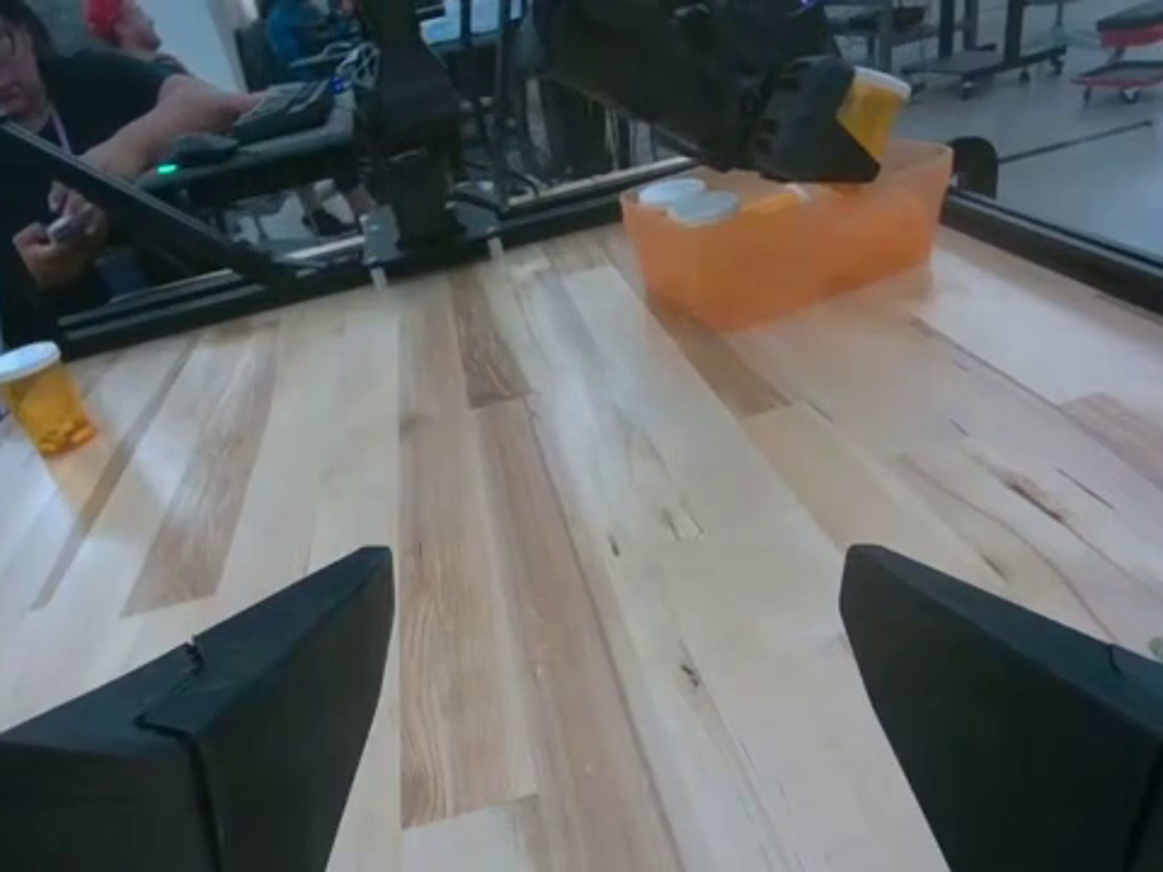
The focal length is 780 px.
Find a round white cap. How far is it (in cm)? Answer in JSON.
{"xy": [701, 209], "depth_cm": 48.9}
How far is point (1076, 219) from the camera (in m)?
2.760
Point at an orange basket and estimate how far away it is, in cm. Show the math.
Location: (815, 241)
Edge pixels: (637, 261), (939, 217)
Size in the image = √((939 - 637)² + (261 - 217)²) = 305 px
Real size ≈ 19.7 cm
Distance from the camera = focal length × real size / size in the image = 780 × 19.7 / 305 = 50.4 cm
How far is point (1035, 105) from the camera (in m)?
3.970
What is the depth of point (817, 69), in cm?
37.6
